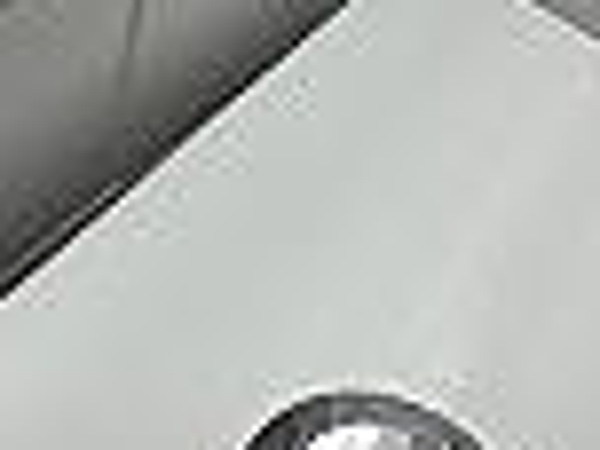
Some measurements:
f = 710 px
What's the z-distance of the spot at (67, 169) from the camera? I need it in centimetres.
23.1 centimetres.
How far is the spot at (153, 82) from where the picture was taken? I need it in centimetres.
24.9 centimetres.
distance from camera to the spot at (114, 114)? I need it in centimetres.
23.7 centimetres.
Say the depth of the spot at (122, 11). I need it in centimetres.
20.8 centimetres.
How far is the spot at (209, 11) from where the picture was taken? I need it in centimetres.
25.5 centimetres.
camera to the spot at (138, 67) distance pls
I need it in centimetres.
23.3 centimetres.
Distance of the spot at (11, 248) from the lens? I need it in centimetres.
22.8 centimetres.
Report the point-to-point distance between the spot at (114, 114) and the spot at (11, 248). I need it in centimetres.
5.7 centimetres.
